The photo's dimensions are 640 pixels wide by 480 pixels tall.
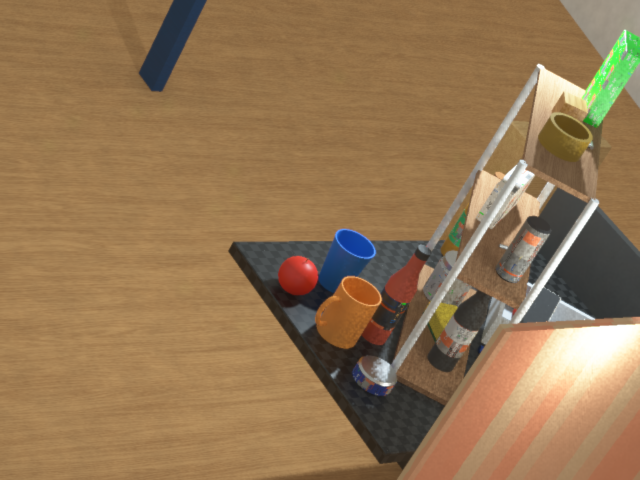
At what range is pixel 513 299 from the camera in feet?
11.292

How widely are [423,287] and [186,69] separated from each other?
7.049ft

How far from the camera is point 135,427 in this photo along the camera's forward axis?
4273mm

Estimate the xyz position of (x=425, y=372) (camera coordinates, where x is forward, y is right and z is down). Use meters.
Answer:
(3.613, 0.212, 0.267)

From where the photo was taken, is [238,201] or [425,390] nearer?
[425,390]

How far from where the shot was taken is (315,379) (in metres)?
4.763

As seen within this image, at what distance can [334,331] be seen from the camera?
354.8 cm

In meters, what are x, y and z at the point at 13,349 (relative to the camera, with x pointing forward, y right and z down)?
(4.296, -0.734, 0.262)

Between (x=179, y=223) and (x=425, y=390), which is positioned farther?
(x=179, y=223)

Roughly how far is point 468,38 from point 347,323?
3.680 meters

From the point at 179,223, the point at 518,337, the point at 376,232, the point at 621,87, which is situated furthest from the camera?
the point at 376,232

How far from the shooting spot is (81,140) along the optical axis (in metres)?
5.171

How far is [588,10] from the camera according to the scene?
765.9 cm

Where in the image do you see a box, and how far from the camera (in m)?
[611, 78], 3.509 m

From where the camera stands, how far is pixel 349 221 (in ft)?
18.047

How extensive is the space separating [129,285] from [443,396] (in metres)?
1.378

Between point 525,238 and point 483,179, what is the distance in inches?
14.90

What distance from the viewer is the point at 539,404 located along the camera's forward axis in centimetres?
336.8
